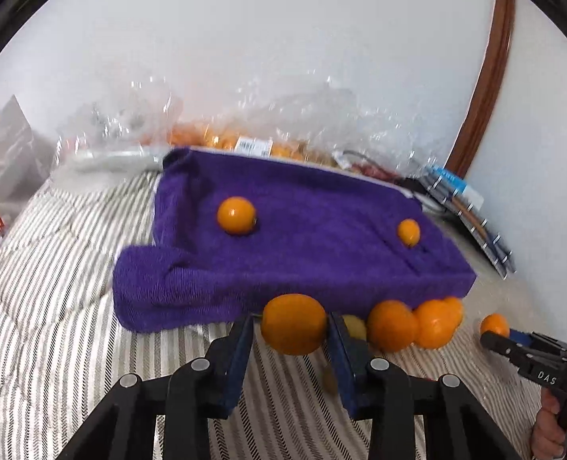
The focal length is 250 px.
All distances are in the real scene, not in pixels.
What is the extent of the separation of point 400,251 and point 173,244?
241 mm

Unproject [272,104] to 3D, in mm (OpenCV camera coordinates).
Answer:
(-21, -238, 418)

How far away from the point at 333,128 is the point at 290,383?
0.440 m

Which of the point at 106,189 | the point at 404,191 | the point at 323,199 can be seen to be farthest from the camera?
the point at 404,191

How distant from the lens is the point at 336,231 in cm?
27.1

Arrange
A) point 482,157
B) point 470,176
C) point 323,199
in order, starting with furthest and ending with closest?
point 470,176 > point 482,157 > point 323,199

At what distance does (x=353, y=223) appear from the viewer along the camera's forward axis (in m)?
0.296

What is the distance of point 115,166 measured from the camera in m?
0.252

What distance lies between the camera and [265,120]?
41.5 centimetres

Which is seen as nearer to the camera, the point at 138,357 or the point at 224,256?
the point at 138,357

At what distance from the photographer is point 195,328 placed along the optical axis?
0.141 m

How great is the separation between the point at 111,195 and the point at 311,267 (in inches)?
9.36

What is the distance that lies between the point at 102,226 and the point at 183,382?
0.657ft

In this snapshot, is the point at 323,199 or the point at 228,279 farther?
the point at 323,199

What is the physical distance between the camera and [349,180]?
35.1 centimetres

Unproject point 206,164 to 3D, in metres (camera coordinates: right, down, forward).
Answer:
(-0.093, -0.081, 0.281)

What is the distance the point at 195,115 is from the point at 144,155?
7.37 inches

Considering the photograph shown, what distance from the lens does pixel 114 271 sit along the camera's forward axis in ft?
0.380

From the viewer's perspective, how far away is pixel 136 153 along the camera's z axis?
240 millimetres

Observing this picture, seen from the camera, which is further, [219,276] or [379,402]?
[219,276]

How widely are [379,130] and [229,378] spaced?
0.534m

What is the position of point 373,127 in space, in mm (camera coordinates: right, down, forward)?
(188, -224, 467)

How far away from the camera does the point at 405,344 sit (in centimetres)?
15.0
